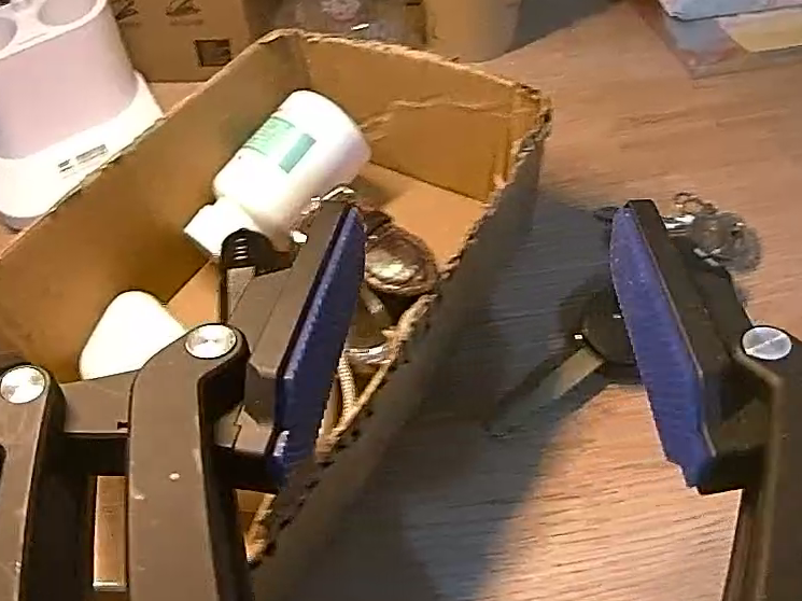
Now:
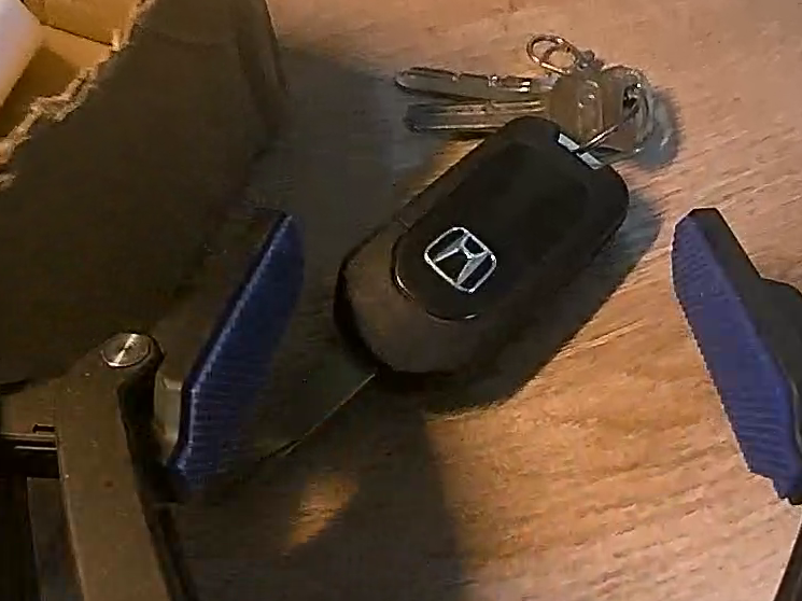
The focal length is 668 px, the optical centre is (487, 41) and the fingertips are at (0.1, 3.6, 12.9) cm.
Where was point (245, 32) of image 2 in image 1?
[531, 186]
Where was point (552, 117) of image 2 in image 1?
[691, 239]
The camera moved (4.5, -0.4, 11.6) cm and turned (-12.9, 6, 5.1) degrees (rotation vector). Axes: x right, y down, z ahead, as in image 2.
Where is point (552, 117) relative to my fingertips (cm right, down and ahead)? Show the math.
In image 1: (691, 239)
Lens distortion: too large to triangulate
Depth by eye ≈ 15.6 cm
Right of the camera = (x - centre x) * depth / focal length = (552 - 487) * 15.6 / 668 = 1.5 cm
Down from the camera = (y - centre y) * depth / focal length = (117 - 41) * 15.6 / 668 = 1.8 cm
From the fingertips = (right, down, depth) - fingertips = (1.5, 1.8, 15.6) - (0.1, 3.6, 12.9) = (1.4, -1.8, 2.7) cm
Would closing now pinch that exact spot? no
